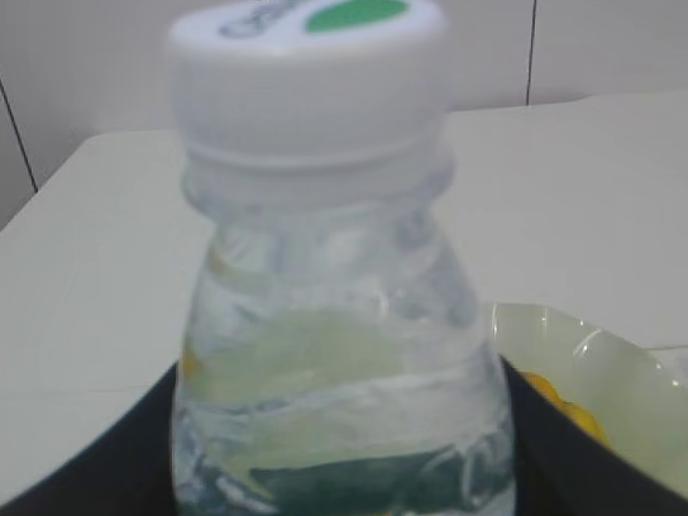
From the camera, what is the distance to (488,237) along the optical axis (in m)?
0.622

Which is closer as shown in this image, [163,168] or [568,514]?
[568,514]

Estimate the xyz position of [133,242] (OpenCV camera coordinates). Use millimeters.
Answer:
(-227, -17, 666)

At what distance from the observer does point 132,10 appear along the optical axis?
34.19 inches

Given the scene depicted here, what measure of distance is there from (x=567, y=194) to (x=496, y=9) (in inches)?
13.86

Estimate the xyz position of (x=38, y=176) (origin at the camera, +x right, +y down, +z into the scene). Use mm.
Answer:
(-498, -133, 1006)

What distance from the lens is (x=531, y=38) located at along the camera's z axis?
3.003 feet

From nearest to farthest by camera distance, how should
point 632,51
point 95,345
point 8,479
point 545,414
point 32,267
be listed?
1. point 545,414
2. point 8,479
3. point 95,345
4. point 32,267
5. point 632,51

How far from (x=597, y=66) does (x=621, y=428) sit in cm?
72.6

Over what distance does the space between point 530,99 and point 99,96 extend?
0.666 m

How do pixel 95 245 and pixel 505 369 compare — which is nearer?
pixel 505 369

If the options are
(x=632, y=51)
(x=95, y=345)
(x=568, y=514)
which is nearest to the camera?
(x=568, y=514)

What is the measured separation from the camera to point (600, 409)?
1.265 ft

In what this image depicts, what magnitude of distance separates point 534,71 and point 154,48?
57.0cm

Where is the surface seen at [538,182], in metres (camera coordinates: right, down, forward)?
(0.223, -0.087, 0.718)

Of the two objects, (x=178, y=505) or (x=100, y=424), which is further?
(x=100, y=424)

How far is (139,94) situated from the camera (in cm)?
93.7

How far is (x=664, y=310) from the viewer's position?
505 mm

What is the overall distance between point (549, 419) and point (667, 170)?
72.8 centimetres

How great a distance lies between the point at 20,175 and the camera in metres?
1.007

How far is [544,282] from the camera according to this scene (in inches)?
21.58

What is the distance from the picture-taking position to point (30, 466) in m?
0.412

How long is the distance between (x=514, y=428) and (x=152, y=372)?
17.00 inches
